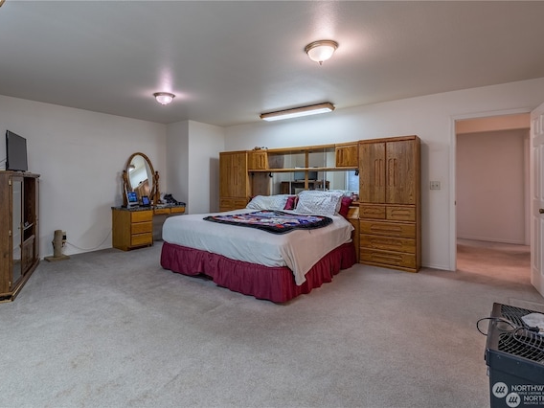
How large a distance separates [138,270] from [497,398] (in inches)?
163

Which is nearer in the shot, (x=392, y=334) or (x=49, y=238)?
(x=392, y=334)

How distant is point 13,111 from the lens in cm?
452

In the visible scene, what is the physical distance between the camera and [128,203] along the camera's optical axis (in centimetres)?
566

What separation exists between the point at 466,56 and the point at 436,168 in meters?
1.75

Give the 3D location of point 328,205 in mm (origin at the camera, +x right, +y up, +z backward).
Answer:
(876, -23, -4893)

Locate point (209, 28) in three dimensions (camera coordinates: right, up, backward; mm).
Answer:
(-528, 1473, -2573)

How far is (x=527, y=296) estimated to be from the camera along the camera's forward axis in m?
3.46

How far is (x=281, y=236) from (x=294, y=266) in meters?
0.34

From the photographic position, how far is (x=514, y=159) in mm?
6486

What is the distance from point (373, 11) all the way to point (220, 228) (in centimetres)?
260

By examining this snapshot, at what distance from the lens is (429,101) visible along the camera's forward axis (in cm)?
463

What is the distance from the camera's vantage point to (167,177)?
22.1 ft

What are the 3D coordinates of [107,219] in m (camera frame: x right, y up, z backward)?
(-3.11, -0.30, -5.75)

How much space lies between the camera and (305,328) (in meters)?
2.63

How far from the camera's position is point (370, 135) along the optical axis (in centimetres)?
513

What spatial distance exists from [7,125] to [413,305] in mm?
5925

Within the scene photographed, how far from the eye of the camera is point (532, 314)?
149cm

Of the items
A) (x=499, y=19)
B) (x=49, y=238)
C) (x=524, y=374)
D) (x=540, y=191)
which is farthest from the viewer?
(x=49, y=238)

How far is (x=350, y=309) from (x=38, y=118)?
17.6 ft

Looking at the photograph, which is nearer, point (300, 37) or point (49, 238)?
point (300, 37)

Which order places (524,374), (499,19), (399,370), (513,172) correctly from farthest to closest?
(513,172)
(499,19)
(399,370)
(524,374)
